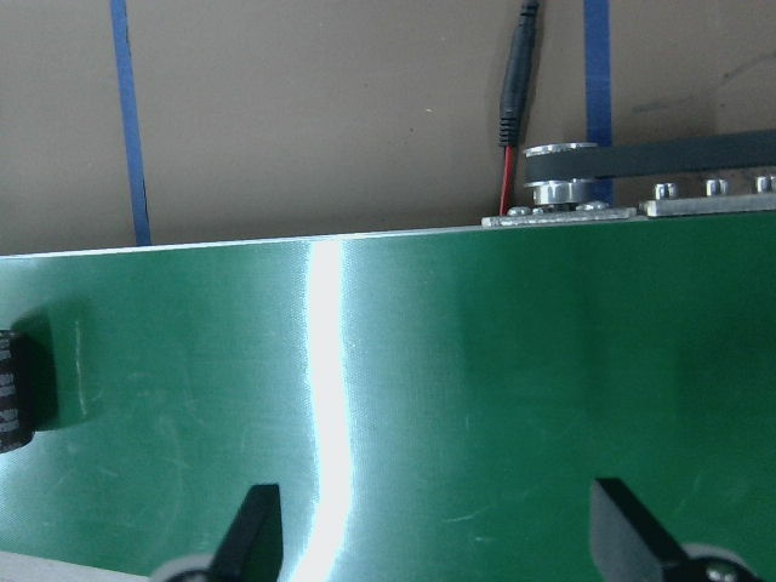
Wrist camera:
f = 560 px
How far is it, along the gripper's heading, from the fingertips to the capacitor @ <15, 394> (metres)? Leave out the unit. 0.09
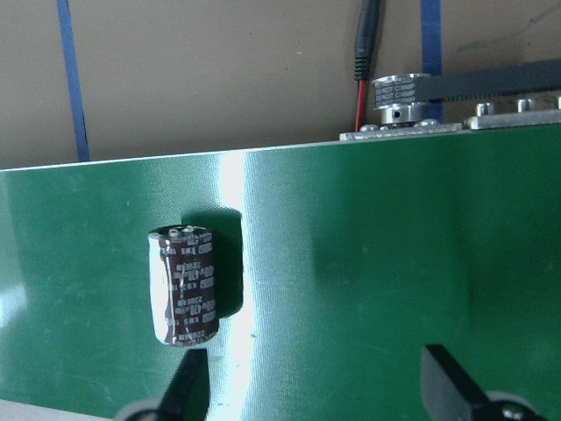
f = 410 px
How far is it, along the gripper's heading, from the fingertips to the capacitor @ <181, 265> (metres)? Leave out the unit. 0.03
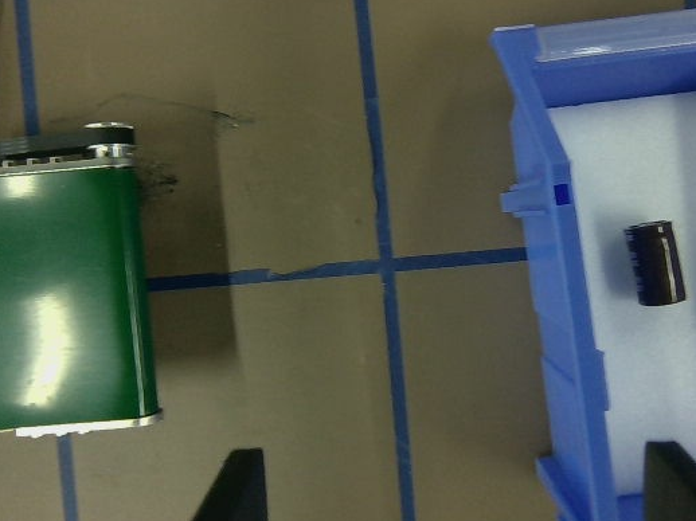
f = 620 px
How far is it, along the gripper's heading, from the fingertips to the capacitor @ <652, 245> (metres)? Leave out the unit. 0.23
